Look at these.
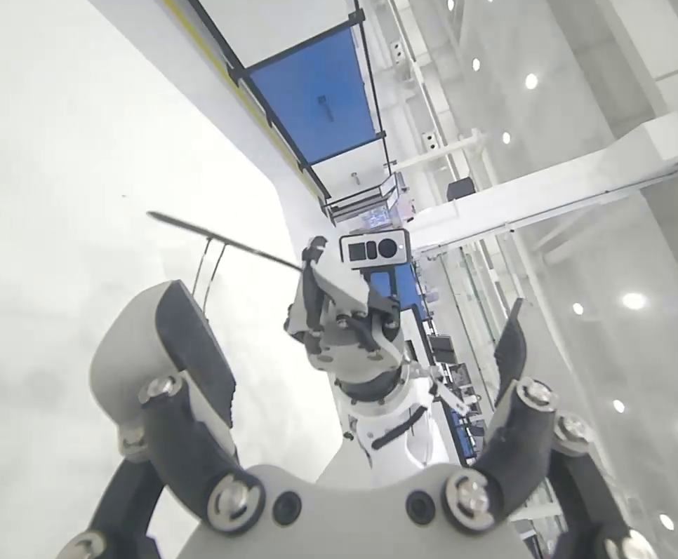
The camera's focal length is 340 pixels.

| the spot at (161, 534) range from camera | 22.8 centimeters |
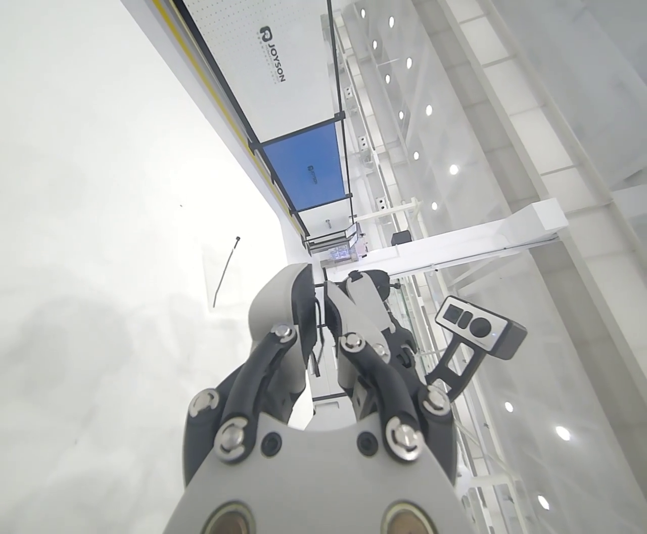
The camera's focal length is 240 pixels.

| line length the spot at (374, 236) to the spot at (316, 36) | 376.7 centimeters |
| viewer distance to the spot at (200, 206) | 32.1 centimeters |
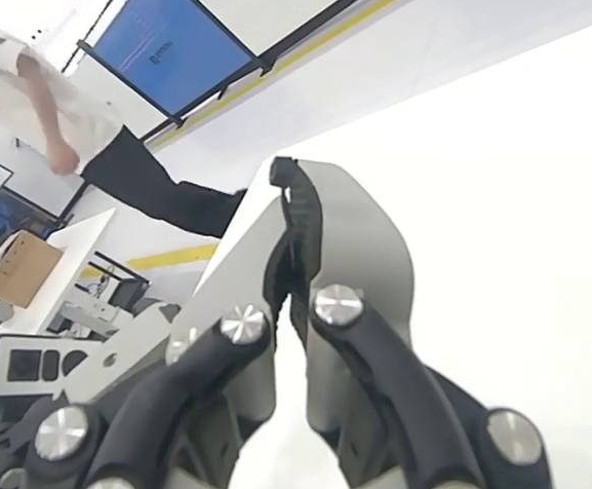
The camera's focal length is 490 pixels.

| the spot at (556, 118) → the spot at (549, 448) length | 24.9 centimeters |
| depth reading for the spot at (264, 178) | 71.7 centimeters |
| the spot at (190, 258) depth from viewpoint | 236.8 centimeters |
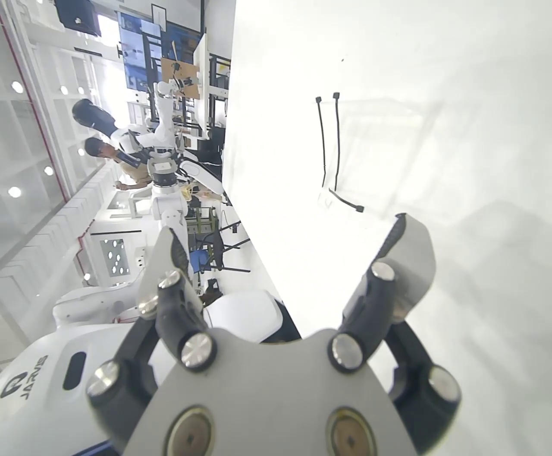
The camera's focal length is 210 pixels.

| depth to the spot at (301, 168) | 28.9 centimeters |
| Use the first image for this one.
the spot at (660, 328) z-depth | 282.6 centimeters |
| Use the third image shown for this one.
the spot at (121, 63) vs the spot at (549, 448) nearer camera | the spot at (549, 448) |
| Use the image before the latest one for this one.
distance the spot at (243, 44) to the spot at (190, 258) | 164.6 centimeters |
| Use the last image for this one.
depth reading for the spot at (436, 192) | 13.7 centimeters |
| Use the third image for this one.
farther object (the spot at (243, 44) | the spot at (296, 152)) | the spot at (243, 44) |
